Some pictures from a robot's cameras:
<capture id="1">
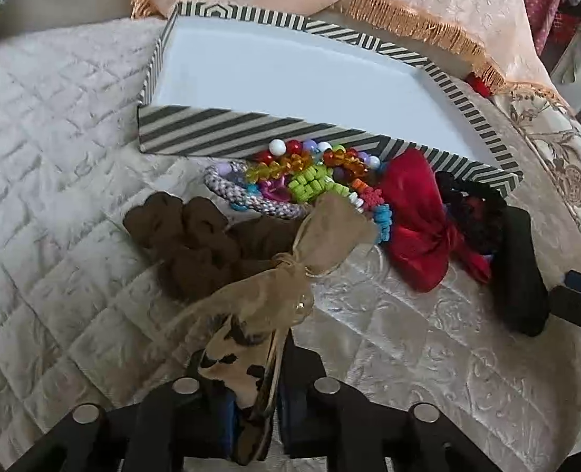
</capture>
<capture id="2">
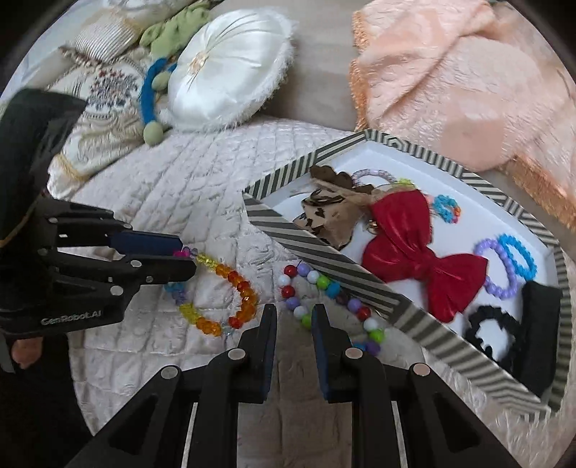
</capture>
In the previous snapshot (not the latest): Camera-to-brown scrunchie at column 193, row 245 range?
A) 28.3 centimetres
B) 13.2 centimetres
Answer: B
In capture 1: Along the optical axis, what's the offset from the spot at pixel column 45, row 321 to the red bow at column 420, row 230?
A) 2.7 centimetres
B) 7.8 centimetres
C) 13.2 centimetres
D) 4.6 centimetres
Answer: B
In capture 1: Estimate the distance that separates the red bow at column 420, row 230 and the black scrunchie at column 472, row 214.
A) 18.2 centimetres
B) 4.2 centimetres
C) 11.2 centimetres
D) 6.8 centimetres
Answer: B
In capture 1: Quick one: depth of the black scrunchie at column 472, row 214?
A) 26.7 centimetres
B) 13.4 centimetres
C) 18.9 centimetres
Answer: C
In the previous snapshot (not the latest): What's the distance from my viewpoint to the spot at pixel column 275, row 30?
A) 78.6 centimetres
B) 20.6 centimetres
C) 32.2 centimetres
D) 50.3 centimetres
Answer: C
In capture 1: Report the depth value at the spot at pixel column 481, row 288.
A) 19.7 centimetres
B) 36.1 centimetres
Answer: A
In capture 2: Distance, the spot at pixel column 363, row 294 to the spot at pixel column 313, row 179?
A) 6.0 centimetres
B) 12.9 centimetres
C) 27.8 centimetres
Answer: B
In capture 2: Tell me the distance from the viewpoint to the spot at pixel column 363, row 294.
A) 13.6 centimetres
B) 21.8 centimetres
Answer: A
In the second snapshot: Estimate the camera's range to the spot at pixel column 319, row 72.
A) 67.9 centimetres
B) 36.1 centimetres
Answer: B
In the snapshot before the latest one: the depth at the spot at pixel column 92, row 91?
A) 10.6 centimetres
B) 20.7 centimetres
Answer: B
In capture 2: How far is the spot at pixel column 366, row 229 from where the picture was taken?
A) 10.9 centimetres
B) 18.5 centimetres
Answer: B
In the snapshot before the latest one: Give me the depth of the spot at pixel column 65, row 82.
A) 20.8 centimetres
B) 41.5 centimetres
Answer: A
